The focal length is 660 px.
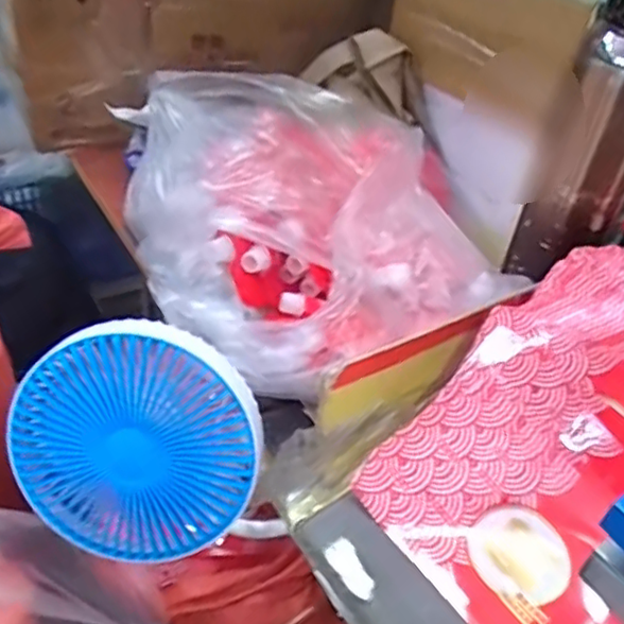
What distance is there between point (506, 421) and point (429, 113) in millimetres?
414

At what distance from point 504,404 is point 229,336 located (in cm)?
22.0

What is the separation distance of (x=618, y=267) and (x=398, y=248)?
0.179 metres

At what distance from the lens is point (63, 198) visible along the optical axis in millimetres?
1206

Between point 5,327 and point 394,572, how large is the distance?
32.73 inches

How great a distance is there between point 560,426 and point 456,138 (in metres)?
0.358

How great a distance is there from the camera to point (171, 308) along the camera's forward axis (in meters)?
0.589

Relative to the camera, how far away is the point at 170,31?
2.662 feet

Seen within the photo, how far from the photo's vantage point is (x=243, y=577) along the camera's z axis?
63.7 cm

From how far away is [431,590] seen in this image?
395mm

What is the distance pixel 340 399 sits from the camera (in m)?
0.462

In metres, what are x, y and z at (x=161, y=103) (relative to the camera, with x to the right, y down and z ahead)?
(-0.153, -0.212, 0.671)

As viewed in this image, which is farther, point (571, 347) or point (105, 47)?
point (105, 47)

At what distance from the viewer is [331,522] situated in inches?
17.25

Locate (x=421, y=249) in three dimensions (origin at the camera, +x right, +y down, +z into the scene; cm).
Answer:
(9.9, -5.6, 59.5)

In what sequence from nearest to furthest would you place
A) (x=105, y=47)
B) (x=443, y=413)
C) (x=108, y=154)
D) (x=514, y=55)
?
(x=443, y=413) < (x=514, y=55) < (x=105, y=47) < (x=108, y=154)

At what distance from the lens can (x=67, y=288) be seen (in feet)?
3.425

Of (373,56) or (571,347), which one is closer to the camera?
(571,347)

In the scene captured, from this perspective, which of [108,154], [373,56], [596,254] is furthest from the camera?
[108,154]

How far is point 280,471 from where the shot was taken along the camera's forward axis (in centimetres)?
47.8

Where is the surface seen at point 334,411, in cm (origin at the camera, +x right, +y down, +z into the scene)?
(1.6, 7.0, 46.4)

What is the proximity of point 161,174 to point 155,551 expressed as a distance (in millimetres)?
340

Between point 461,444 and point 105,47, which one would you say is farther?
point 105,47
